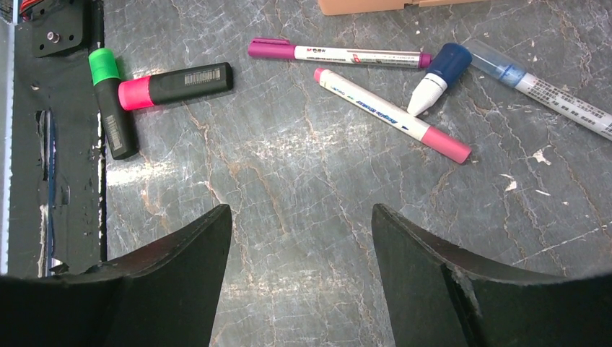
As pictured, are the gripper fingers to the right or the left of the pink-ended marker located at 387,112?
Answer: left
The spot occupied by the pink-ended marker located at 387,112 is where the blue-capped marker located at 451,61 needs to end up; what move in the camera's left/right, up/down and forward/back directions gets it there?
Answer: left by 3.7 cm, then down by 3.0 cm, then forward by 1.7 cm
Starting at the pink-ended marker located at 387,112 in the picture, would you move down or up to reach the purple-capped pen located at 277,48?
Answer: up
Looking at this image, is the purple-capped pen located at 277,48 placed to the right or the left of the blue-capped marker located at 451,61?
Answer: left
